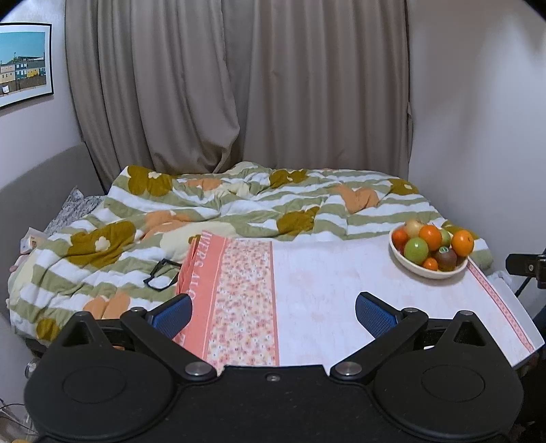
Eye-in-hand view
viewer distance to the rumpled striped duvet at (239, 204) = 109.5 cm
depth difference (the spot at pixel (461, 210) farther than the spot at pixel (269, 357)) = 66.4 cm
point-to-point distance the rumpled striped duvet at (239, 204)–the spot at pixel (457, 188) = 108.3 cm
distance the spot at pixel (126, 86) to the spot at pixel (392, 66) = 163.6 cm
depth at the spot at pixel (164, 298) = 69.5 cm
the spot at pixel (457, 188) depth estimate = 101.9 cm
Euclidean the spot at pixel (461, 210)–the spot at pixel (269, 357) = 119.5 cm
